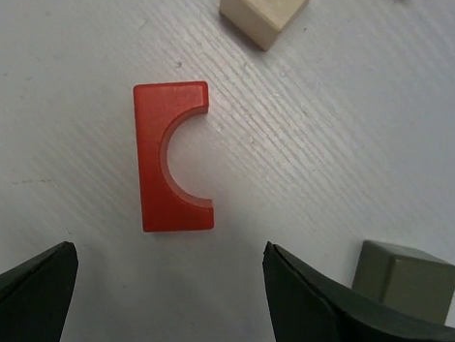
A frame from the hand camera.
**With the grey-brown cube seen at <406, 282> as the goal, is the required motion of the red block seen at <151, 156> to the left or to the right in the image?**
Right

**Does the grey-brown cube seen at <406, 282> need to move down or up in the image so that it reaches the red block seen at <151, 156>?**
Up

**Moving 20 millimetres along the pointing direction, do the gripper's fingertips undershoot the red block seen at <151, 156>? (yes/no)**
Yes

